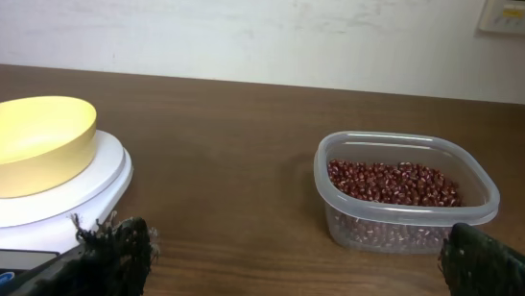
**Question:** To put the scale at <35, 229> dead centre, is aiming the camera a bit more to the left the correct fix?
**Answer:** yes

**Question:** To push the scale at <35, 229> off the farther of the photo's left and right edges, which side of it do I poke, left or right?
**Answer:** left

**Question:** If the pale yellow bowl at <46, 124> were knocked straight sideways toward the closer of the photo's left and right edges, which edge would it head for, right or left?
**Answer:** left

